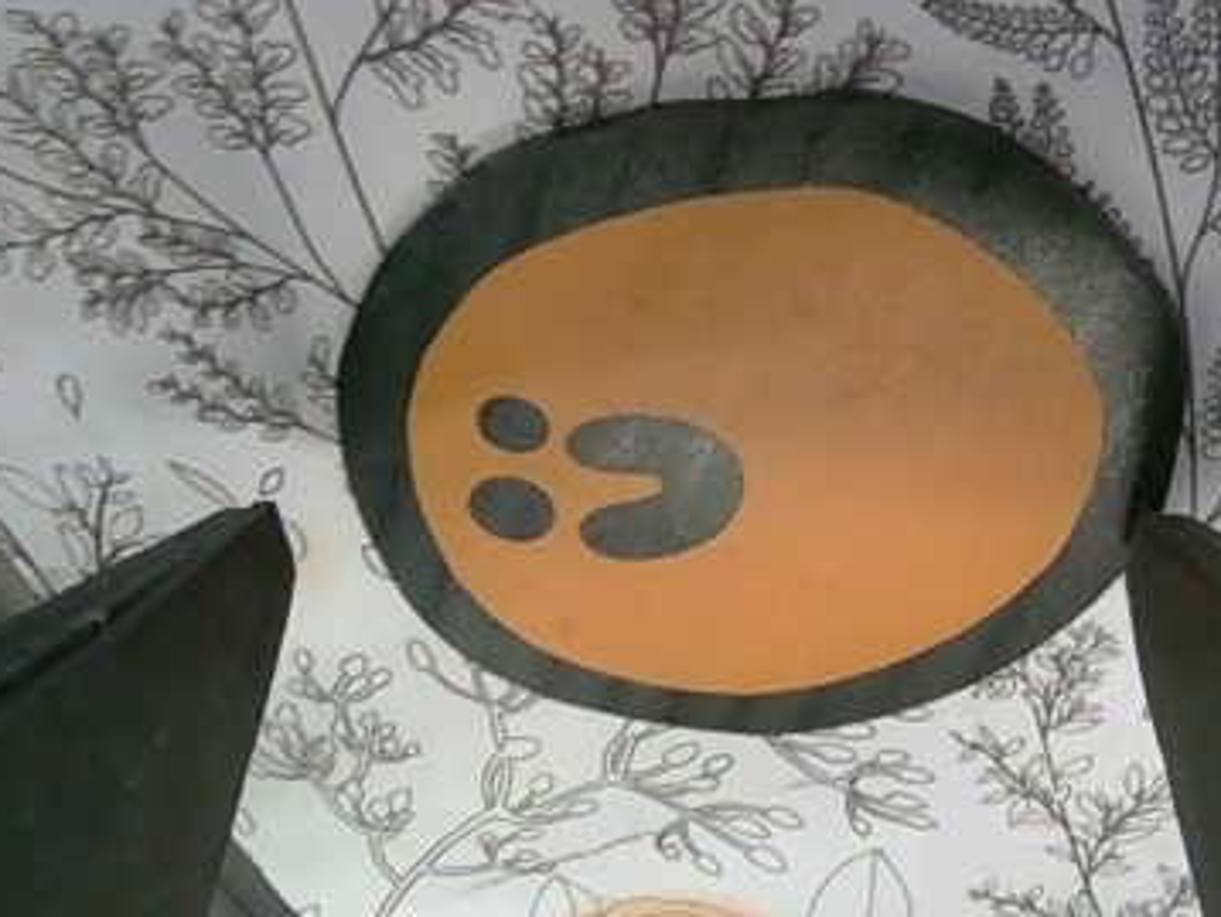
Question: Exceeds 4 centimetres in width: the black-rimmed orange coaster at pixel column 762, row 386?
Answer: Yes.

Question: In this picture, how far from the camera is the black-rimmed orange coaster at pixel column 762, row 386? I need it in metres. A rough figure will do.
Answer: 0.15 metres.

